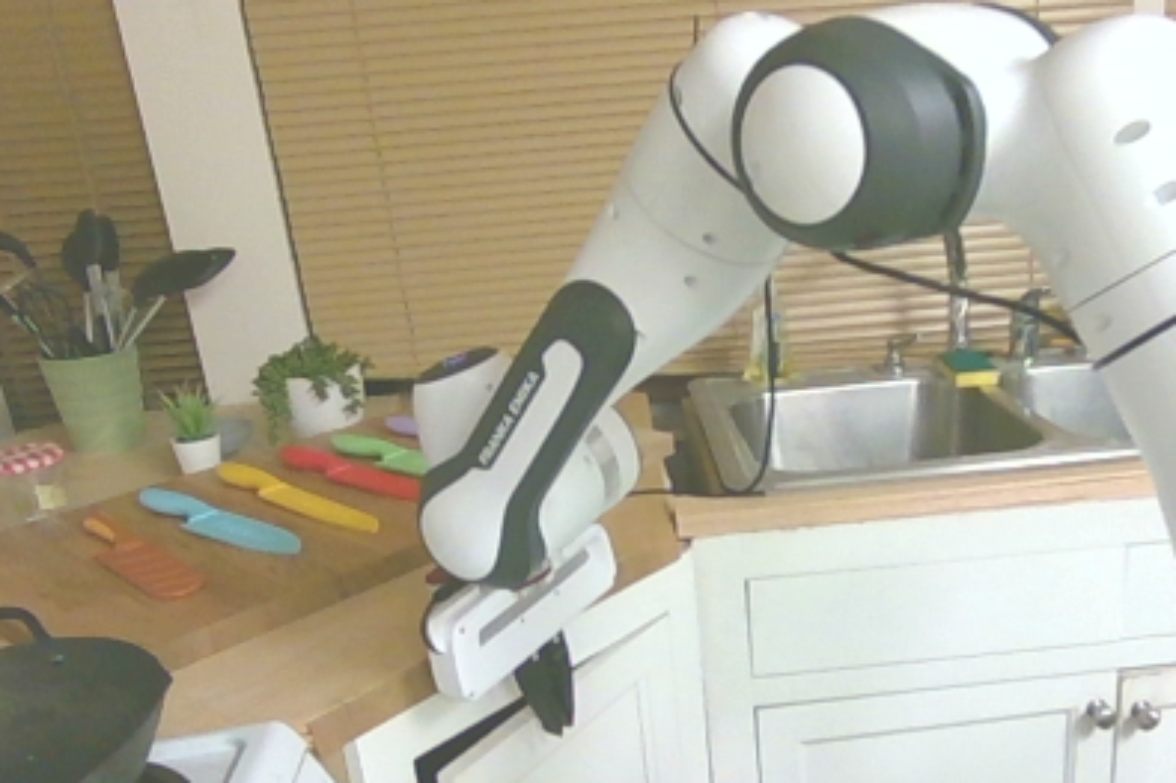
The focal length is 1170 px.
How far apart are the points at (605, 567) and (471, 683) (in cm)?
17.3
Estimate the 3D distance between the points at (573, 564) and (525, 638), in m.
0.081
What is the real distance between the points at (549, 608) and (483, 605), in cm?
7.7
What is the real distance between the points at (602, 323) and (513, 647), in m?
0.374
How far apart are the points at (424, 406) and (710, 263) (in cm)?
30.8
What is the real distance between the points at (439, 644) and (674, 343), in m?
0.354
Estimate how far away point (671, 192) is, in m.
0.661
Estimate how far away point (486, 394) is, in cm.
87.5
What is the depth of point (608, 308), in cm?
69.0
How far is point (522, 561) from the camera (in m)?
0.800
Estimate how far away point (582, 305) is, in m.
0.691
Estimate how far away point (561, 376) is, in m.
0.714
